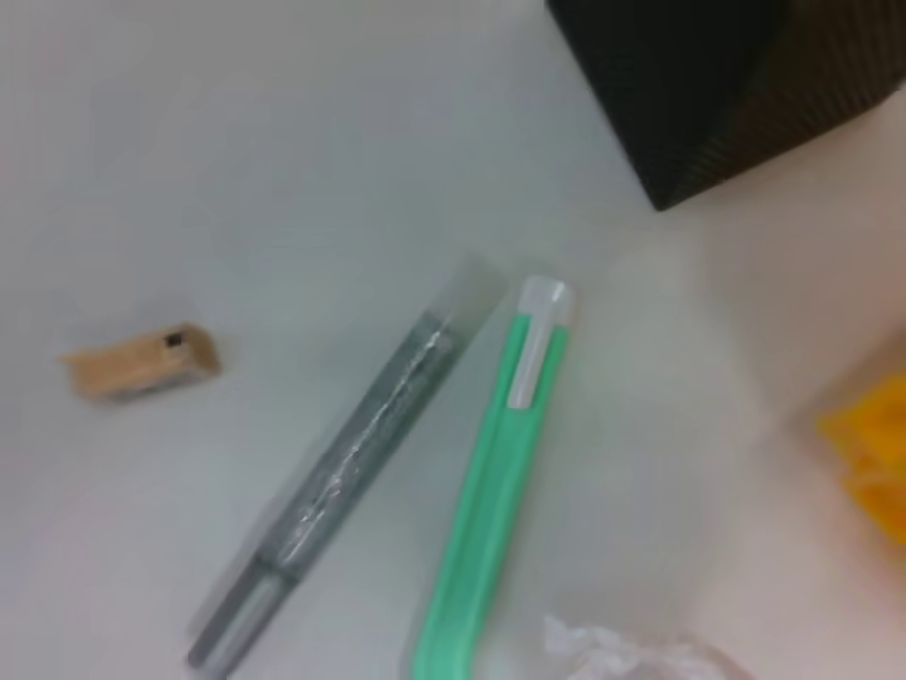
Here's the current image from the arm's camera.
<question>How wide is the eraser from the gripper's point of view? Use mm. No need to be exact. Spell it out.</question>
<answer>fourteen millimetres</answer>
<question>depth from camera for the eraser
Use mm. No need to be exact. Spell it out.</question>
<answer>two hundred twenty millimetres</answer>
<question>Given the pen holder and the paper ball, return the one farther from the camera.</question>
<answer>the paper ball</answer>
